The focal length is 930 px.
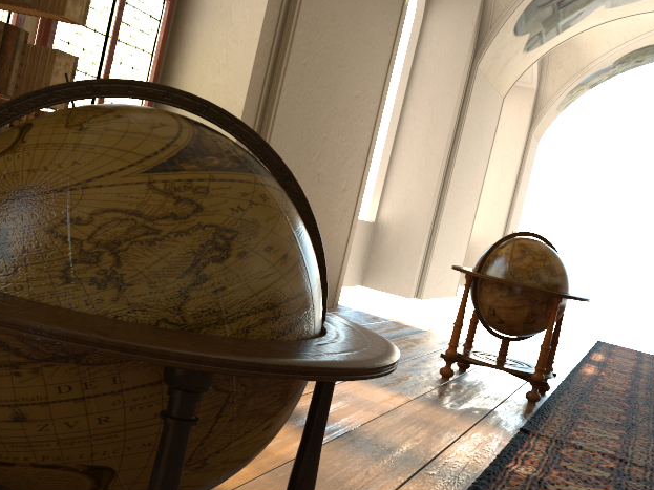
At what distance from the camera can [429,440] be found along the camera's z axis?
5672mm

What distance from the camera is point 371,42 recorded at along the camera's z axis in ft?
35.8

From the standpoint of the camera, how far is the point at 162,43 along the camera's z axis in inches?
335

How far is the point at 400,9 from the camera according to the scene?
1163 centimetres

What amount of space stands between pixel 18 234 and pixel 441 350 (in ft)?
28.2

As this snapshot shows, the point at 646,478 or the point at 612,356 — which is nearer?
the point at 646,478

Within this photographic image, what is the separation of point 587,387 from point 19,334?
882 cm

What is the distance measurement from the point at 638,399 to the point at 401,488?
232 inches

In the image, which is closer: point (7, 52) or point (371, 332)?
point (371, 332)

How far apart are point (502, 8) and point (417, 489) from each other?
1265 centimetres

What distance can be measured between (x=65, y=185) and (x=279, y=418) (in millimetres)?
655

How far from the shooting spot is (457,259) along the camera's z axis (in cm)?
1852

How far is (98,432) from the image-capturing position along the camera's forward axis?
172 cm

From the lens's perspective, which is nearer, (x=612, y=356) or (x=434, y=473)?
(x=434, y=473)

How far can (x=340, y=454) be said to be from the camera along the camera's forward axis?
488cm

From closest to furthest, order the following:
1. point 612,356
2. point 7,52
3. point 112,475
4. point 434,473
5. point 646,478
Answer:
point 112,475, point 7,52, point 434,473, point 646,478, point 612,356

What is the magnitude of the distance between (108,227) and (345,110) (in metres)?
9.09

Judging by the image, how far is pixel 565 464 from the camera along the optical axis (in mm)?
5747

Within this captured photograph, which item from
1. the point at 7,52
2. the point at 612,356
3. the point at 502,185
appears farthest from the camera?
the point at 502,185

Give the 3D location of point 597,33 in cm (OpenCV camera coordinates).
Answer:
(633, -495, 2170)

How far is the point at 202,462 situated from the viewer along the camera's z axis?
1.85m

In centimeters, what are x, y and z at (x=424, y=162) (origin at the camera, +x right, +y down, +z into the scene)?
(168, -142, 1597)

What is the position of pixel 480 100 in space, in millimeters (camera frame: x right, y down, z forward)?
(2814, -2655, 17067)
